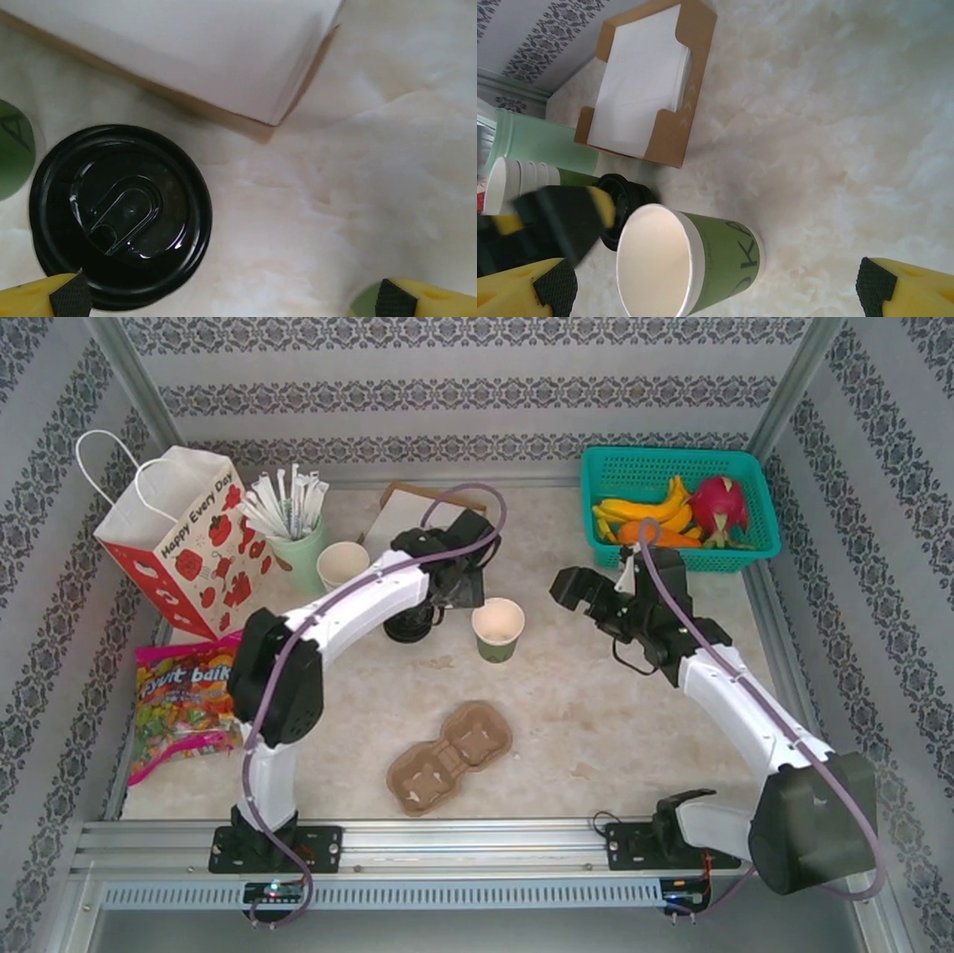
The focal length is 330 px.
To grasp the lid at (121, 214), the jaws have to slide left.
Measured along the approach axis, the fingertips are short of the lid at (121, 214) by eight centimetres.
